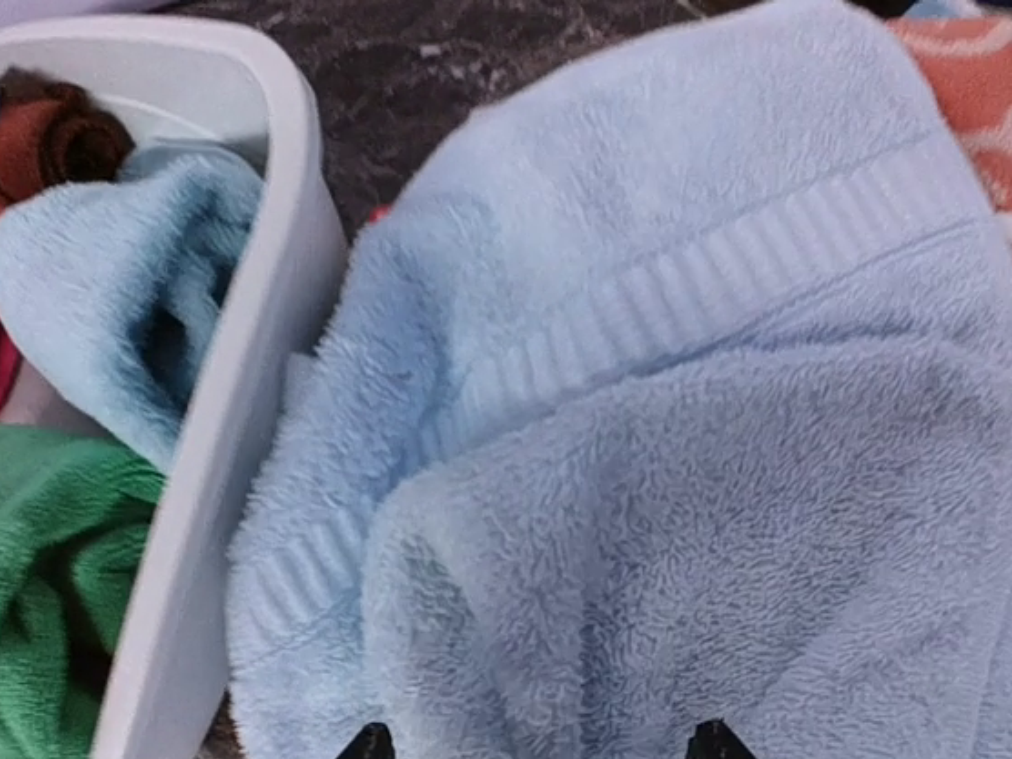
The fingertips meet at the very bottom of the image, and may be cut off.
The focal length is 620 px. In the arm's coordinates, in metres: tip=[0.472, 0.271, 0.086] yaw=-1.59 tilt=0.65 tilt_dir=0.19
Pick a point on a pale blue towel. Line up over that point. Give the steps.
Pale blue towel: pixel (710, 395)
Spot straight below the gripper: (556, 732)
Offset right in the picture ~ 0.030 m
Offset up in the picture ~ 0.062 m
Picture right, in the arm's axes = (cos(yaw), sin(yaw)) = (cos(-1.59), sin(-1.59)) = (-0.019, -1.000)
Picture up, in the arm's axes = (-sin(yaw), cos(yaw)) = (1.000, -0.019)
Move = offset right * picture right + offset up * picture up = 0.030 * (-0.019, -1.000) + 0.062 * (1.000, -0.019) = (0.061, -0.031) m
Goal = tip + move = (0.472, 0.271) + (0.061, -0.031) = (0.533, 0.240) m
Length of the move = sqrt(0.061**2 + (-0.031)**2) = 0.068 m
Lined up to begin with (within 0.02 m)? 0.068 >= 0.02, so no
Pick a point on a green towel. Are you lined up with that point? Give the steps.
Green towel: pixel (62, 501)
Spot straight below the gripper: (556, 732)
Offset right in the picture ~ -0.102 m
Offset up in the picture ~ 0.040 m
Picture right, in the arm's axes = (cos(yaw), sin(yaw)) = (cos(-1.59), sin(-1.59)) = (-0.019, -1.000)
Picture up, in the arm's axes = (-sin(yaw), cos(yaw)) = (1.000, -0.019)
Move = offset right * picture right + offset up * picture up = -0.102 * (-0.019, -1.000) + 0.040 * (1.000, -0.019) = (0.042, 0.101) m
Goal = tip + move = (0.472, 0.271) + (0.042, 0.101) = (0.514, 0.372) m
Length of the move = sqrt(0.042**2 + 0.101**2) = 0.109 m
Lined up (within 0.02 m)? 0.109 >= 0.02, so no
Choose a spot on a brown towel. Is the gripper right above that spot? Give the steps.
Brown towel: pixel (46, 137)
Spot straight below the gripper: (556, 732)
Offset right in the picture ~ -0.196 m
Offset up in the picture ~ 0.181 m
Picture right, in the arm's axes = (cos(yaw), sin(yaw)) = (cos(-1.59), sin(-1.59)) = (-0.019, -1.000)
Picture up, in the arm's axes = (-sin(yaw), cos(yaw)) = (1.000, -0.019)
Move = offset right * picture right + offset up * picture up = -0.196 * (-0.019, -1.000) + 0.181 * (1.000, -0.019) = (0.185, 0.193) m
Goal = tip + move = (0.472, 0.271) + (0.185, 0.193) = (0.657, 0.464) m
Length of the move = sqrt(0.185**2 + 0.193**2) = 0.267 m
Lined up (within 0.02 m)? 0.267 >= 0.02, so no
